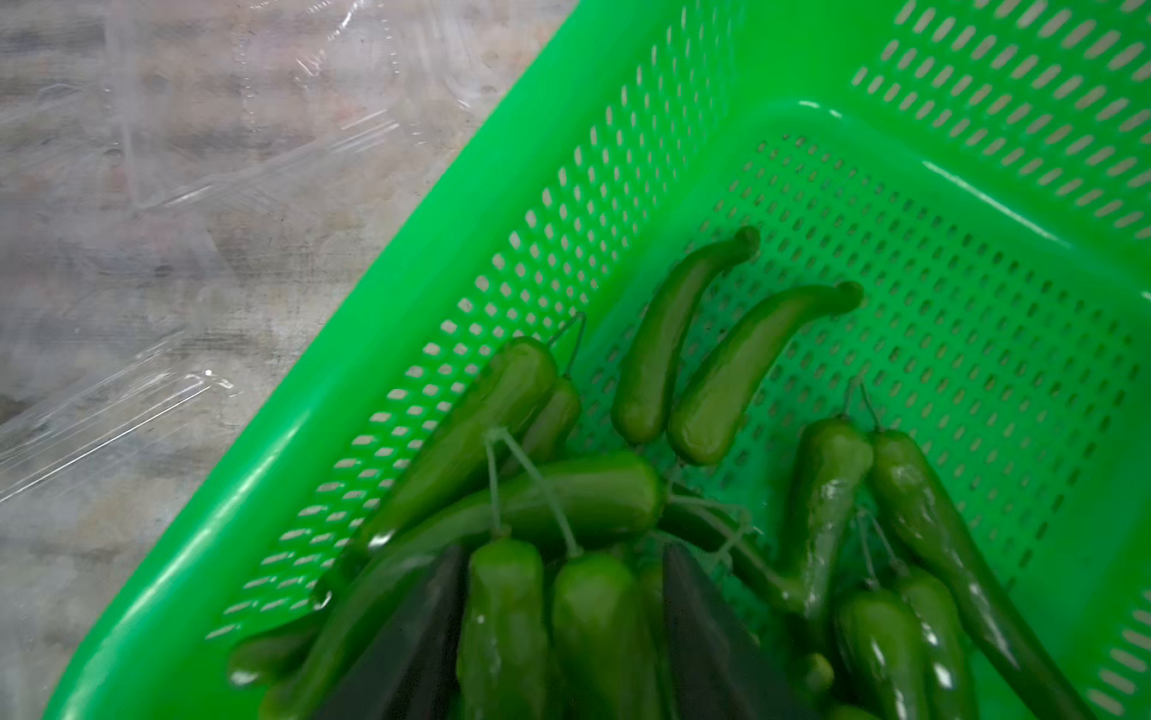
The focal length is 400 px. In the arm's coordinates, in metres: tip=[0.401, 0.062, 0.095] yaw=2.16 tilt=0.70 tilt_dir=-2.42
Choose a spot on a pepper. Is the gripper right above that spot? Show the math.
Pepper: pixel (641, 408)
Going straight down, the gripper lands at: (583, 517)
Error right in the image ~ 0.024 m
Error up in the image ~ 0.041 m
Image right, in the arm's axes = (cos(yaw), sin(yaw)) = (cos(2.16), sin(2.16)) = (-0.556, 0.831)
Image up, in the arm's axes = (-sin(yaw), cos(yaw)) = (-0.831, -0.556)
Move = error right * image right + error up * image up = 0.024 * (-0.556, 0.831) + 0.041 * (-0.831, -0.556) = (-0.047, -0.003) m
Goal = tip + move = (0.401, 0.062) + (-0.047, -0.003) = (0.354, 0.059) m
Distance to move = sqrt((-0.047)**2 + (-0.003)**2) = 0.047 m
Lined up (within 0.02 m)? 0.047 >= 0.02, so no
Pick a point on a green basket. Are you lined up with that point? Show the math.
Green basket: pixel (925, 141)
Going straight down, the gripper lands at: (583, 517)
Error right in the image ~ 0.149 m
Error up in the image ~ 0.148 m
Image right, in the arm's axes = (cos(yaw), sin(yaw)) = (cos(2.16), sin(2.16)) = (-0.556, 0.831)
Image up, in the arm's axes = (-sin(yaw), cos(yaw)) = (-0.831, -0.556)
Move = error right * image right + error up * image up = 0.149 * (-0.556, 0.831) + 0.148 * (-0.831, -0.556) = (-0.206, 0.042) m
Goal = tip + move = (0.401, 0.062) + (-0.206, 0.042) = (0.195, 0.104) m
Distance to move = sqrt((-0.206)**2 + 0.042**2) = 0.210 m
Lined up (within 0.02 m)? 0.210 >= 0.02, so no
